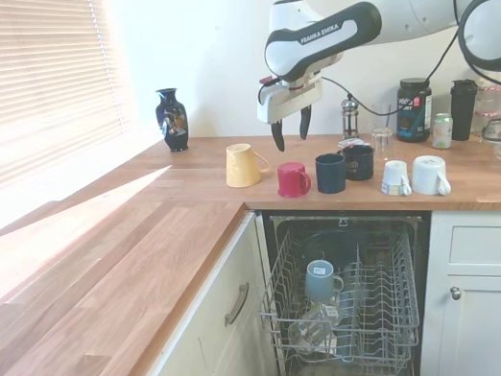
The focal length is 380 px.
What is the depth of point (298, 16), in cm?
78.6
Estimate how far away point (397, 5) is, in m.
0.590
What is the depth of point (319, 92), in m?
0.983
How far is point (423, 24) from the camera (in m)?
0.598
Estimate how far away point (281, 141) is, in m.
0.957
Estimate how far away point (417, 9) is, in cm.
57.7
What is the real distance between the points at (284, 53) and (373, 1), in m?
0.187
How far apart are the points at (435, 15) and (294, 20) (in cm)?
32.2
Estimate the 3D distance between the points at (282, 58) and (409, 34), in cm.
23.3
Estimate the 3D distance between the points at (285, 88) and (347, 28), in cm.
28.4
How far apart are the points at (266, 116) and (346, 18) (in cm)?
32.0
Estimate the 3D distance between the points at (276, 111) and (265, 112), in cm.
3.2
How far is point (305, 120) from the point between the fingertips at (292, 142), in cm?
6.8
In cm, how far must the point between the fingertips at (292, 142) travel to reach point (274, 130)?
8.1
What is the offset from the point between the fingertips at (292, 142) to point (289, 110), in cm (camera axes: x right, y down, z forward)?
-0.3, -6.8, -8.9
